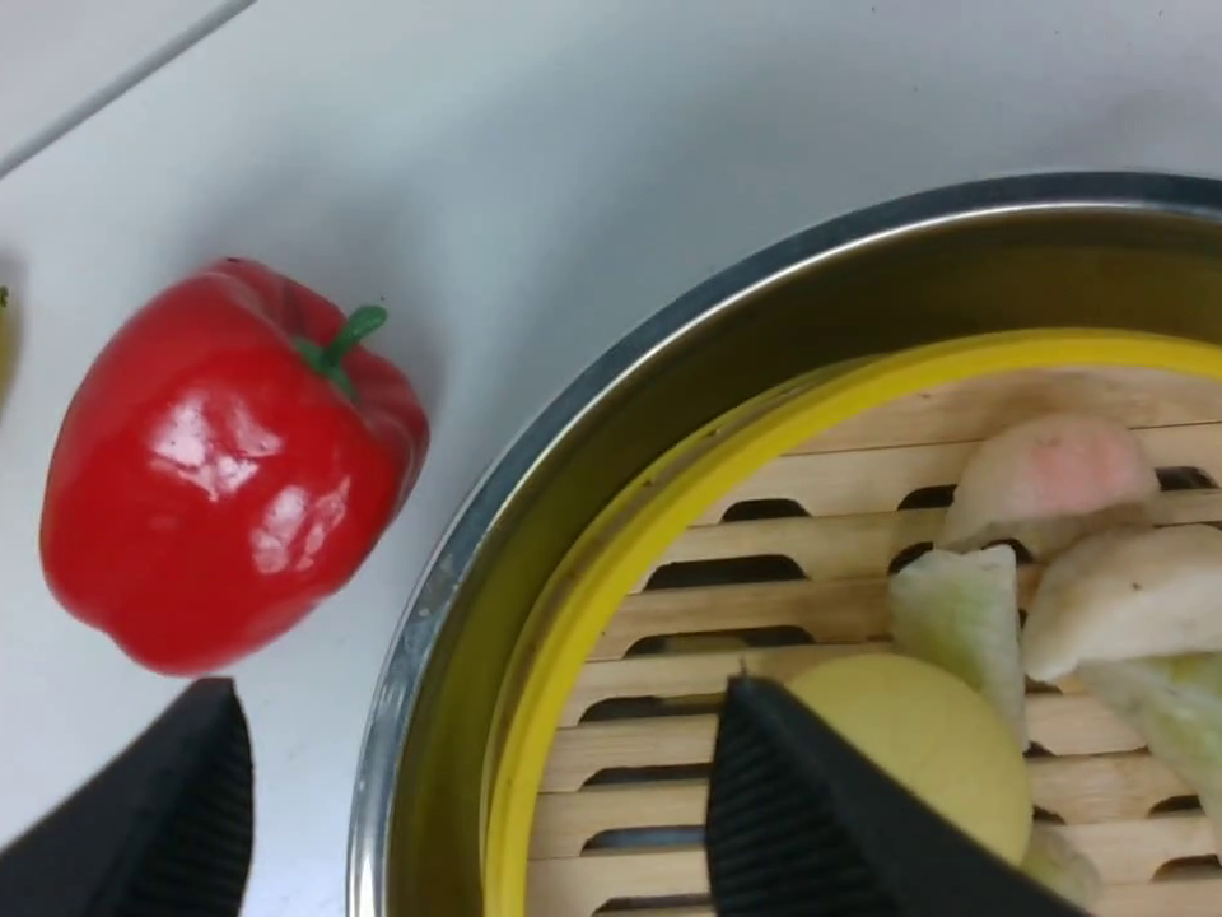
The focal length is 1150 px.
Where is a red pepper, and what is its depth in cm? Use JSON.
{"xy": [245, 428], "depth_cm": 22.5}
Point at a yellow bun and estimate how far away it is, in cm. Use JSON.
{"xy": [895, 704], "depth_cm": 21.9}
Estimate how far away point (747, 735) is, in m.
0.10
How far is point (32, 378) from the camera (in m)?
0.30
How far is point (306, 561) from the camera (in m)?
0.24
